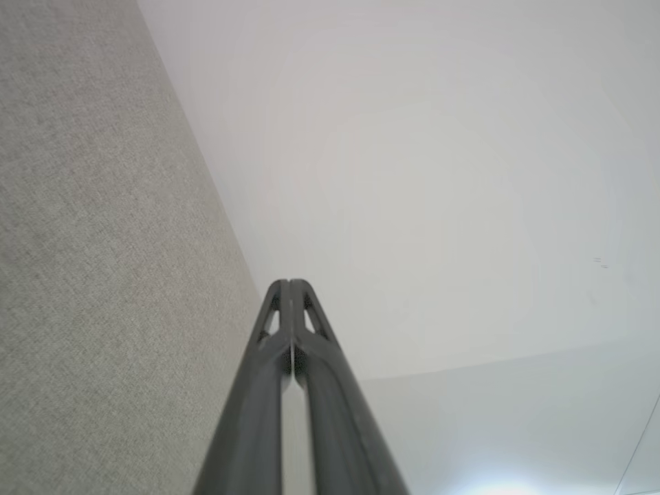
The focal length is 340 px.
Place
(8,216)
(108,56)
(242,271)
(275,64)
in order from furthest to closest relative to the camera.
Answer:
(275,64), (242,271), (108,56), (8,216)

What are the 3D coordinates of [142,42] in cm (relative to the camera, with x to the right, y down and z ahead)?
(-16.7, -18.4, 27.7)

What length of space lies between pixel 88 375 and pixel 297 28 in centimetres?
50.3

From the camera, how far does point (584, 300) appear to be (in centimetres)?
68.3

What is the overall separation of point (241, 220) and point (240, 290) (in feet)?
0.99

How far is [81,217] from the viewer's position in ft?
0.57

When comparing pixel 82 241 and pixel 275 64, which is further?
pixel 275 64

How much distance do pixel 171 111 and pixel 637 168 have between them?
0.66 m

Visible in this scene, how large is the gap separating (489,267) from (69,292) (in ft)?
2.20

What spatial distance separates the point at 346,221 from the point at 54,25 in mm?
506

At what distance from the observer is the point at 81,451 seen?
152mm

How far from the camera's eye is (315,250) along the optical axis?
676 mm

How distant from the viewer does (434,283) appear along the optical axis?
700 millimetres

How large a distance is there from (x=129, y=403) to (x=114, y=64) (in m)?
0.23

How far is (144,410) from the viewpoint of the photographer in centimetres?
19.3

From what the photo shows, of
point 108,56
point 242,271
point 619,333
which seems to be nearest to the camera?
point 108,56

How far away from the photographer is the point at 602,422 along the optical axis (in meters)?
0.87

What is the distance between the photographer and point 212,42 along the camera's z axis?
0.48 metres

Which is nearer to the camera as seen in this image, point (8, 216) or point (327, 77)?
point (8, 216)

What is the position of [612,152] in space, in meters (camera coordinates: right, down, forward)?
(0.418, -0.141, 0.530)

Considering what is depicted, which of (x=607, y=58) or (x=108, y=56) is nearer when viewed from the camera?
(x=108, y=56)

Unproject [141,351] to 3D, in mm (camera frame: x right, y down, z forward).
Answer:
(-116, 65, 199)

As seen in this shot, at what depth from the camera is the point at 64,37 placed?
0.18 meters
